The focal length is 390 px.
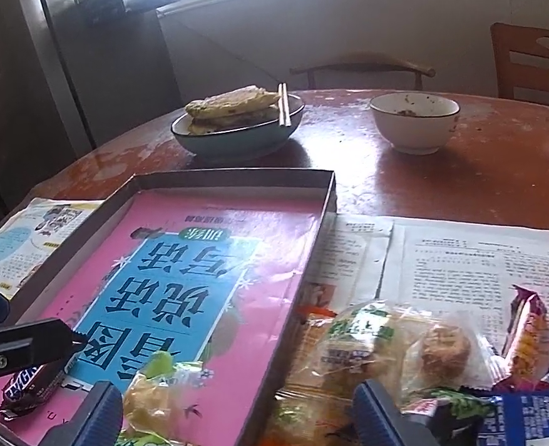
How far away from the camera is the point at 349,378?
0.155 meters

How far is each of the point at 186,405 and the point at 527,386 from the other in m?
0.197

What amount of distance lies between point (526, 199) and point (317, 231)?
0.814 ft

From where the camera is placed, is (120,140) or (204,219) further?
(120,140)

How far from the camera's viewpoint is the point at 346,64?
123.2 cm

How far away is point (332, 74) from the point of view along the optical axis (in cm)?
127.3

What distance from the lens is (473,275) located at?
0.260m

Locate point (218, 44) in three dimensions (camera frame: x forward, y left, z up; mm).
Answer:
(1317, 193, 676)

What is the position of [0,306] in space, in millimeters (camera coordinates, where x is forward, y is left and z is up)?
(179, 160, -43)

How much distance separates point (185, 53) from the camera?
134.7cm

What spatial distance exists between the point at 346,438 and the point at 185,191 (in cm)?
30.5

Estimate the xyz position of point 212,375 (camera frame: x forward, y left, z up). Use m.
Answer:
(0.211, 0.036, -0.089)

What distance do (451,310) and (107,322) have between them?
9.73 inches

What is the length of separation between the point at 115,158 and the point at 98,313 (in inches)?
16.37

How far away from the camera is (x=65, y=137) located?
0.888 metres

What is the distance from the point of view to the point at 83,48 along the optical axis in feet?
2.986

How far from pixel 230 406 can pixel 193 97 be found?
1406 millimetres

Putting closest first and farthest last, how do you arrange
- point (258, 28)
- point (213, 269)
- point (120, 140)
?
point (213, 269) → point (120, 140) → point (258, 28)

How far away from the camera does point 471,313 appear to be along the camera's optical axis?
0.764 ft

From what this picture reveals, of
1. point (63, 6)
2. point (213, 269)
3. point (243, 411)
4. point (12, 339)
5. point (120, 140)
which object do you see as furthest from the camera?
point (63, 6)

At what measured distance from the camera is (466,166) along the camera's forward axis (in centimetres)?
40.8

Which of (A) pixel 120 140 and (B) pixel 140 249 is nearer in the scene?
(B) pixel 140 249
